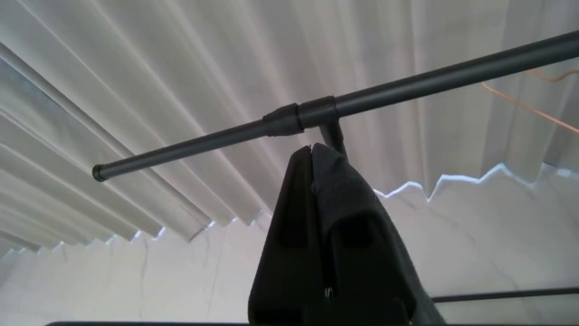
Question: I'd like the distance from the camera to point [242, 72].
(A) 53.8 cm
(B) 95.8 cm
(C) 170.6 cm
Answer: (B)

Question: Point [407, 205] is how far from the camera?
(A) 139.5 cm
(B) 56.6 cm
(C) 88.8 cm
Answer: (A)

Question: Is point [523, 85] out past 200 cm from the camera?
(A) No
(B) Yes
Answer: (A)

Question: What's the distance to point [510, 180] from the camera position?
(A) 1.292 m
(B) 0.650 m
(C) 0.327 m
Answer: (A)

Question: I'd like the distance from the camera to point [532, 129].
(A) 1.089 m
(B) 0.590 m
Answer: (A)

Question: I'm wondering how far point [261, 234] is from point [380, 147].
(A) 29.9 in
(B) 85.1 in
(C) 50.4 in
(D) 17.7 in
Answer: (A)

